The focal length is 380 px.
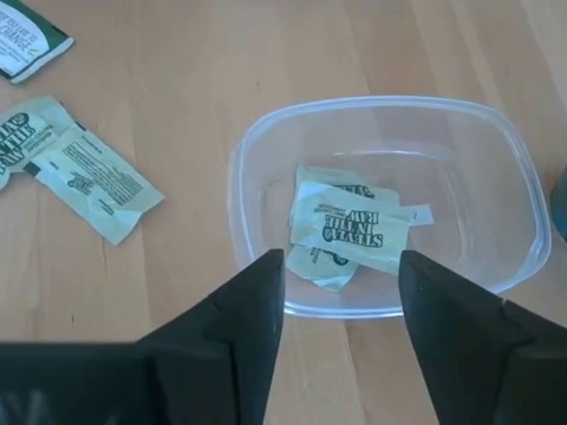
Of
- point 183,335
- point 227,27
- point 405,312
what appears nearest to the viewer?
point 183,335

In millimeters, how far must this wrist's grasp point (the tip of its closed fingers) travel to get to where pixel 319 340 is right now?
95

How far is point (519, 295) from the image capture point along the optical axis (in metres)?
0.213

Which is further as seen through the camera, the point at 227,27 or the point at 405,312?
the point at 227,27

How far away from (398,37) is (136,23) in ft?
0.542

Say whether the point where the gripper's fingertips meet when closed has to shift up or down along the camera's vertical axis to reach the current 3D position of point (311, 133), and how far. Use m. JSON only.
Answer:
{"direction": "up", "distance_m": 0.064}

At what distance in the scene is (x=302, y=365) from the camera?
187 millimetres

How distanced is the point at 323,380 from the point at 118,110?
0.177 metres

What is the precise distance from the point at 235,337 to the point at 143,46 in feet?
0.704

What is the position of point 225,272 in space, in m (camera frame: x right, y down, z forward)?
(-0.029, 0.030, 0.195)

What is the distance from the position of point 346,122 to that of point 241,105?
62 mm

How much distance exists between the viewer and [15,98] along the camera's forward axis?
20.7 centimetres

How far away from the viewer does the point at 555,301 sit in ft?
0.704

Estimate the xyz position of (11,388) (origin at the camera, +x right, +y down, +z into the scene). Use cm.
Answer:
(-2.5, 1.6, 3.7)

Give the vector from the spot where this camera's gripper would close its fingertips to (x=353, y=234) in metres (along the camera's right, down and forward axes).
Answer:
(0.019, -0.007, 0.084)

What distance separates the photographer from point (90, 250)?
0.190 meters

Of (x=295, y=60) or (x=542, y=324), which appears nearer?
(x=542, y=324)

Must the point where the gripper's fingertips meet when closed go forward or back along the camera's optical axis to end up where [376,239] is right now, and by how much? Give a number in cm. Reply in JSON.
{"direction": "forward", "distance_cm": 8.2}

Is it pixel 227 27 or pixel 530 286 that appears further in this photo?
pixel 227 27

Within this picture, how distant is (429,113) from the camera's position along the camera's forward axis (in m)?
0.232

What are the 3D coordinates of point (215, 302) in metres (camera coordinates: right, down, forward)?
(-0.012, 0.017, 0.072)

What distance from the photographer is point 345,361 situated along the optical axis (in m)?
0.190

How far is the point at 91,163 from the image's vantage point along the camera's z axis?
0.658 feet

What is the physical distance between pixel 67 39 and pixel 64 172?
8.1 cm

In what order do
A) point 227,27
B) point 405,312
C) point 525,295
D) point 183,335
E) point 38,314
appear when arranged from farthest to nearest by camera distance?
point 227,27, point 525,295, point 38,314, point 405,312, point 183,335

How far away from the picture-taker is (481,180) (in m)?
0.230

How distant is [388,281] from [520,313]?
0.442 ft
